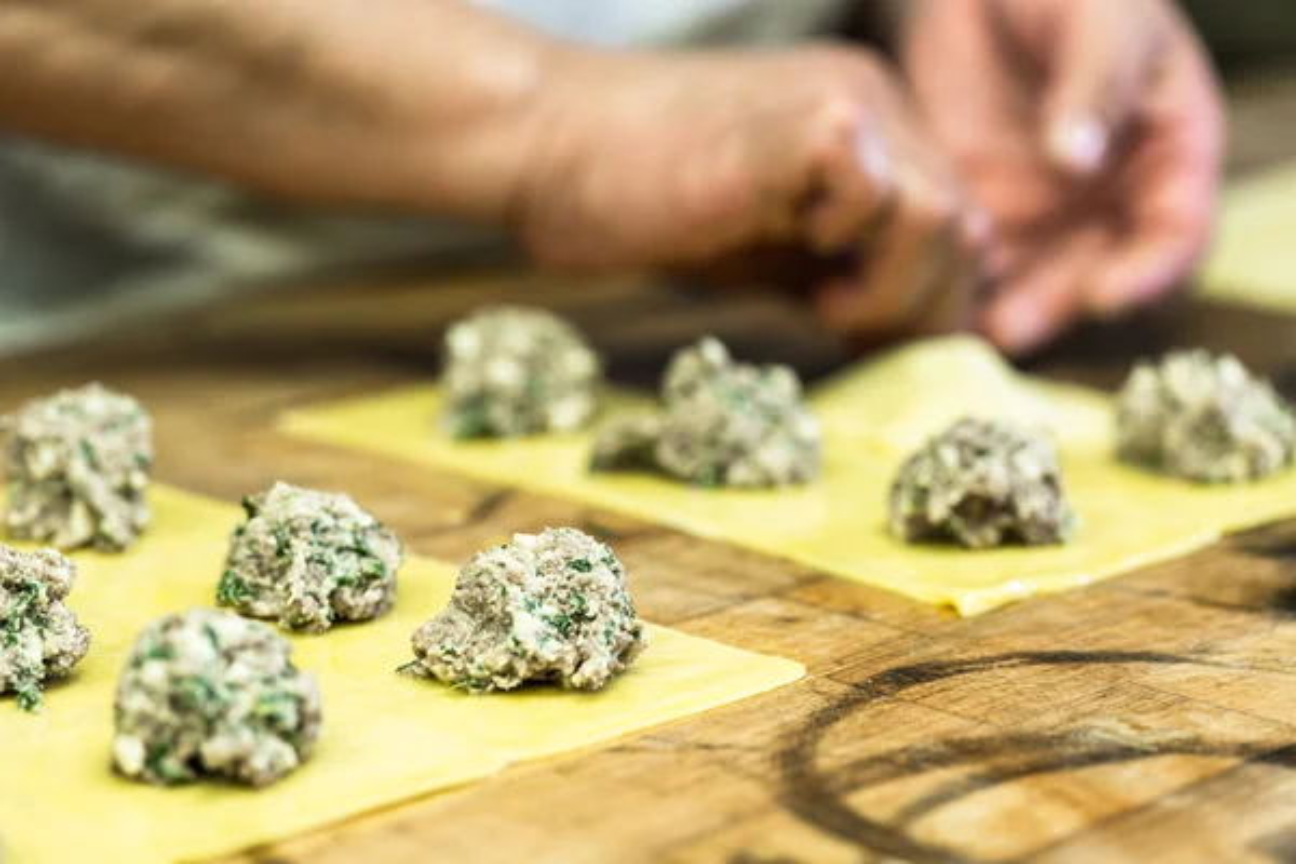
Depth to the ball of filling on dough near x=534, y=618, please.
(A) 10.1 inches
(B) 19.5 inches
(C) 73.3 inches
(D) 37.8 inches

(B)

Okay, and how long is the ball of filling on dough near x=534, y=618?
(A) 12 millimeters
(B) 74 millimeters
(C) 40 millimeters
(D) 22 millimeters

(C)

